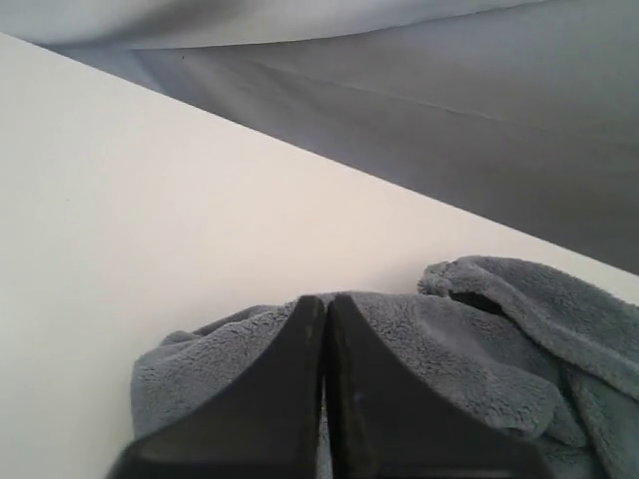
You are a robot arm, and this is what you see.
For the point at (361, 161) versus the point at (184, 160), the deeper object is the point at (361, 161).
Of the point at (19, 167) and the point at (25, 72), the lower depth value goes to the point at (19, 167).
Measured point to point, the point at (361, 161) and the point at (246, 119) are 22.9 cm apart.
In this image, the depth of the point at (361, 289) is roughly 36.0 cm.
